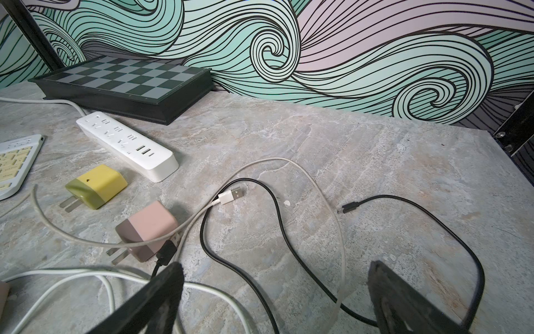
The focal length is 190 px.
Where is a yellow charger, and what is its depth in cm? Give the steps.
Pixel: (93, 188)
Opposite edges: (82, 174), (100, 206)
Size in pixels = √((100 − 82)² + (206 − 174)²) = 37 px
Actual size ≈ 4.6 cm
Depth = focal length × actual size / size in pixels = 190 × 4.6 / 37 = 23.6 cm
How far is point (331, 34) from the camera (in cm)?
36.6
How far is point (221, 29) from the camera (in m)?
0.412
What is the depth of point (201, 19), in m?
0.410
